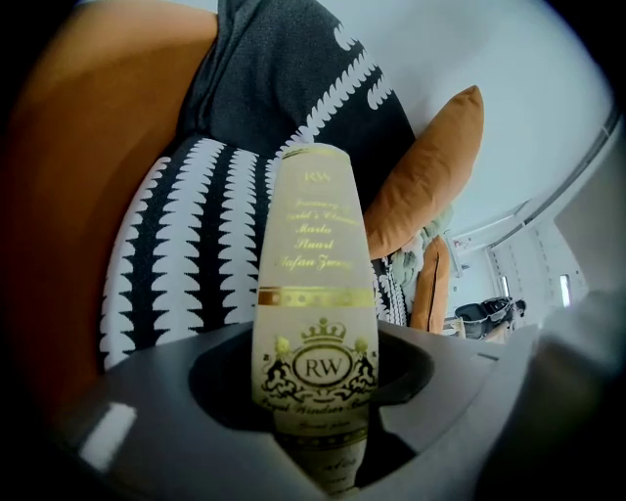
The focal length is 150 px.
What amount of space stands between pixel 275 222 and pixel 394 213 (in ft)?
0.975

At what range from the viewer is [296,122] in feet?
0.720

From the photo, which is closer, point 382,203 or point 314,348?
point 314,348

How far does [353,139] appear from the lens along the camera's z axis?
274 millimetres

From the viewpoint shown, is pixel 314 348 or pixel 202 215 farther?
pixel 202 215

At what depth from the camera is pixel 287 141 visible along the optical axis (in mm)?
258

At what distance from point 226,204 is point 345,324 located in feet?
0.610

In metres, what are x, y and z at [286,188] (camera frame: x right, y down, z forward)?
(-0.018, -0.041, 0.096)

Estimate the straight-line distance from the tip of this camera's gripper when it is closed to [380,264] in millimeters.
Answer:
376

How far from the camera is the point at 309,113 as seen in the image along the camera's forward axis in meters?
0.211

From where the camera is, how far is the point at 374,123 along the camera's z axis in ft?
0.827

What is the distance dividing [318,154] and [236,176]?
160 millimetres

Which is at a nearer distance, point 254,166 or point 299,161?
point 299,161

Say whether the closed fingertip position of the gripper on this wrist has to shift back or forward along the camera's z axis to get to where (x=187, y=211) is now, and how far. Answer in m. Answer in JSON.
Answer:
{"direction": "forward", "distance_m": 0.021}

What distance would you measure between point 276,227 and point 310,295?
4.5 cm

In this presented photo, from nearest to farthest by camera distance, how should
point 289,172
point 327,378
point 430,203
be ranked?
point 327,378
point 289,172
point 430,203

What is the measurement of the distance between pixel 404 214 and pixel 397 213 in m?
0.015

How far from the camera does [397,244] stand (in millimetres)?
339

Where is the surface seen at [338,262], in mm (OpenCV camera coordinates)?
(14, 8, 79)

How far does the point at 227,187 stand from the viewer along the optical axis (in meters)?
0.179

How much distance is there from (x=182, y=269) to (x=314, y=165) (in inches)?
5.73

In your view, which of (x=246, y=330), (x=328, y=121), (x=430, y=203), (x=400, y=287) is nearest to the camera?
(x=246, y=330)

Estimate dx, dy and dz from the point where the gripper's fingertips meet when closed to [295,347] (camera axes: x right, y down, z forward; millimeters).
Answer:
(-16, -6, -47)

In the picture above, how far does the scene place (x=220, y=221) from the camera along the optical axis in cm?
15.5

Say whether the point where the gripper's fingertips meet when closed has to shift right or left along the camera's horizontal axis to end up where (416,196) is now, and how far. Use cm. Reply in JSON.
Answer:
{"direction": "right", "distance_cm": 21.3}

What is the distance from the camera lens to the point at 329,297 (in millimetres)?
71

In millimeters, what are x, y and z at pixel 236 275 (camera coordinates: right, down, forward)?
(-81, 29, 146)
